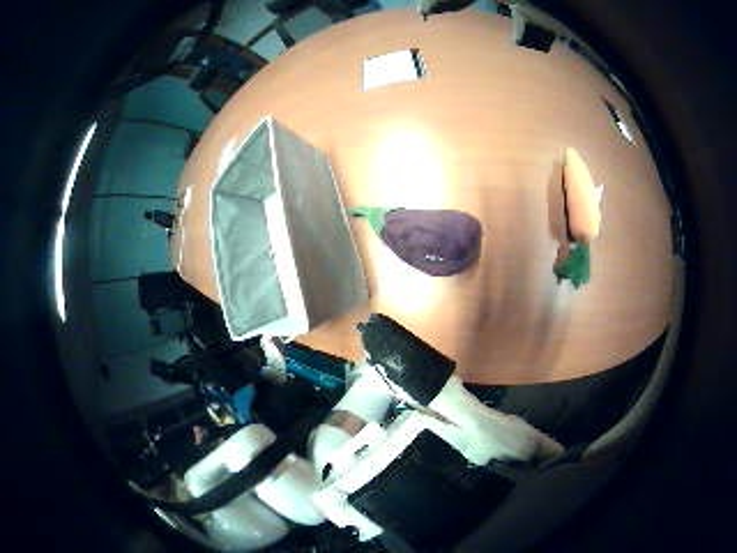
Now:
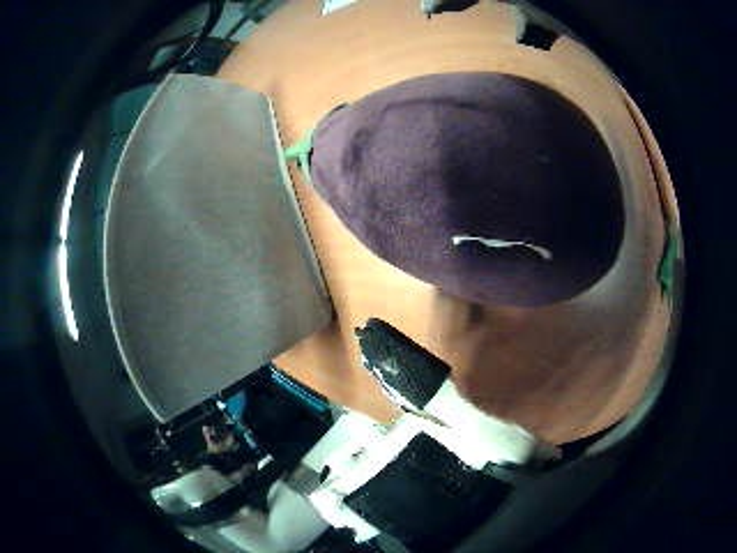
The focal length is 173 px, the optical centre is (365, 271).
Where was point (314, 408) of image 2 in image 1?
[325, 387]
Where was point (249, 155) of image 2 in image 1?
[332, 205]
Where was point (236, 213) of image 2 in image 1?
[335, 238]
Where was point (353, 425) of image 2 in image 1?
[367, 382]
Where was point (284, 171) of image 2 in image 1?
[345, 216]
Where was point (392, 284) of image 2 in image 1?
[402, 278]
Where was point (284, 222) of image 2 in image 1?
[349, 245]
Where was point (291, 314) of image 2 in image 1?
[355, 289]
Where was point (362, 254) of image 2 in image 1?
[388, 264]
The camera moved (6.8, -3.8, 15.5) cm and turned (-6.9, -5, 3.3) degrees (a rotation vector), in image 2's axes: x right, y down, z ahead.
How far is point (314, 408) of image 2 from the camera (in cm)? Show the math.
Match in image 1: (325, 387)
Lens distortion: too large to triangulate
Estimated depth ≈ 33.9 cm
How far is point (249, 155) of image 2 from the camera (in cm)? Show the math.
Match in image 1: (332, 205)
Lens distortion: too large to triangulate
Estimated depth ≈ 12.3 cm
